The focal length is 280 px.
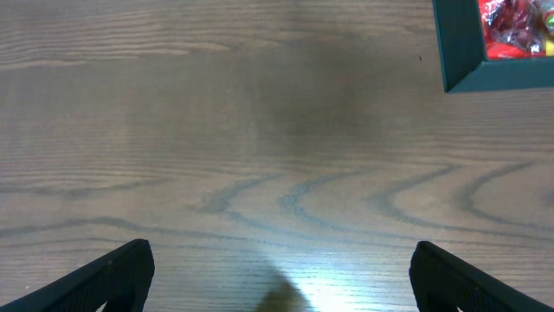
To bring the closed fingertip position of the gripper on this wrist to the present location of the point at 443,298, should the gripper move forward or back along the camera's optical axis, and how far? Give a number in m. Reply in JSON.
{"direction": "back", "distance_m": 0.018}

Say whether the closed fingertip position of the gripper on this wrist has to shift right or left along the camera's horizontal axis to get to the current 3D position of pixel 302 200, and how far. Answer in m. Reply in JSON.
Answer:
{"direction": "right", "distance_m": 0.030}

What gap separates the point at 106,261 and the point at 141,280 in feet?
0.07

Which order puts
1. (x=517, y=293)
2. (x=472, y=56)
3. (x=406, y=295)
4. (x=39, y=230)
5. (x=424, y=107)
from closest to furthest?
(x=517, y=293) < (x=472, y=56) < (x=406, y=295) < (x=424, y=107) < (x=39, y=230)

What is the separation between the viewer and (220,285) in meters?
0.34

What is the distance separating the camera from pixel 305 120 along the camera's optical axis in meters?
0.36

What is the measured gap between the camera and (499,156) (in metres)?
0.33

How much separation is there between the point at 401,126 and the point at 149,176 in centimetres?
33.3

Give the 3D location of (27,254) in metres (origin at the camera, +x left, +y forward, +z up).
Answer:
(0.338, 0.374, -0.131)

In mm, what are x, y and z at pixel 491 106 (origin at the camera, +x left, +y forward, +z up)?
(-261, 343, 62)

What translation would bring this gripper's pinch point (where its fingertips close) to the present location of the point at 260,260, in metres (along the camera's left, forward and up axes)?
(0.022, 0.245, -0.092)

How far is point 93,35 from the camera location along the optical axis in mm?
425

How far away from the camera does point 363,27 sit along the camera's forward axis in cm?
37.9

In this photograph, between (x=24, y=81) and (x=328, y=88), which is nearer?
(x=328, y=88)

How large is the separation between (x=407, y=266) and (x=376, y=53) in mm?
268

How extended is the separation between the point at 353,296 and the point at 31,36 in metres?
0.60

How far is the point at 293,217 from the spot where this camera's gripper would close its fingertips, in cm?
25.4

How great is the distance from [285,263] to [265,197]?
8.3 cm

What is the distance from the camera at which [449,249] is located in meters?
0.32

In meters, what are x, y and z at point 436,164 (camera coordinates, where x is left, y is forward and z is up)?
(-0.191, 0.338, -0.009)

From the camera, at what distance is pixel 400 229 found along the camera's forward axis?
1.081 ft

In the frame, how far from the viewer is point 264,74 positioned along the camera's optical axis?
0.38 m

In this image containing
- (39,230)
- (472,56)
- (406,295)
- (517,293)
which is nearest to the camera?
(517,293)

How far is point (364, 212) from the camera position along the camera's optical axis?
13.27 inches

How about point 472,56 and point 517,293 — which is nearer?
point 517,293

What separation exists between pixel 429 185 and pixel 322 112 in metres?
0.16

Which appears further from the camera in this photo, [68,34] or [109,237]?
[68,34]
